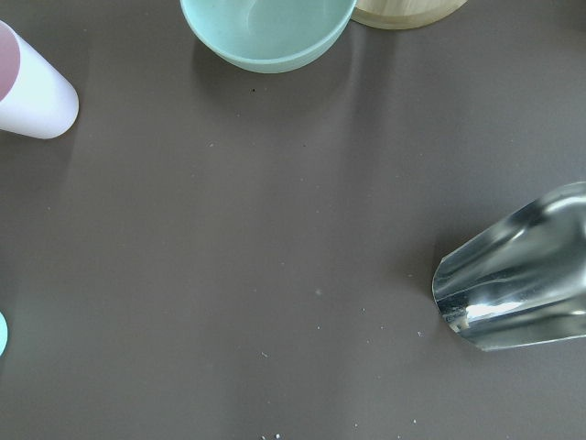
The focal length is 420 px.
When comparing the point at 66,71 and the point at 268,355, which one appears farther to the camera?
the point at 66,71

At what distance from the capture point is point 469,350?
303 millimetres

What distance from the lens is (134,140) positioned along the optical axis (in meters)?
0.363

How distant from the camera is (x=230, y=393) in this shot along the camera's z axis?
0.320 meters

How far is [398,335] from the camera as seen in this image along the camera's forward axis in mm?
311

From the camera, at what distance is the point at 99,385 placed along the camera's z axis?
0.335 m

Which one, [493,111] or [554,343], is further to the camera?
[493,111]

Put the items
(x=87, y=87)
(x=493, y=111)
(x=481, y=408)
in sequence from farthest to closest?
(x=87, y=87), (x=493, y=111), (x=481, y=408)

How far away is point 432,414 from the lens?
0.299 meters

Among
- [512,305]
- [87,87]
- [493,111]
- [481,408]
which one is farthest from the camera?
[87,87]

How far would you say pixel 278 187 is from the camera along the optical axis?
0.340 m

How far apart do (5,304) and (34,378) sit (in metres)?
0.067

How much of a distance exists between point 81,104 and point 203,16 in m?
0.141

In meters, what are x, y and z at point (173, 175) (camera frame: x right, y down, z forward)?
(-0.101, -0.036, 0.354)

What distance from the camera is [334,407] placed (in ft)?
1.013

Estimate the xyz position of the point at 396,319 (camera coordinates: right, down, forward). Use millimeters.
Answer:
(76, 74, 313)

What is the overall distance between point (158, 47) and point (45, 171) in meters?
0.148

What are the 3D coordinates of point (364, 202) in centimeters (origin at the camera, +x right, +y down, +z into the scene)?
(5.5, -1.3, 32.9)

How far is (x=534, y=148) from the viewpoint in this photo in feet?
1.043

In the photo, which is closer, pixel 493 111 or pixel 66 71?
pixel 493 111

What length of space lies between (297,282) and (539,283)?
0.535 feet

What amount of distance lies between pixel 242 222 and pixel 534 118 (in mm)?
238

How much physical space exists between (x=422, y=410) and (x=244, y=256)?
0.565 ft
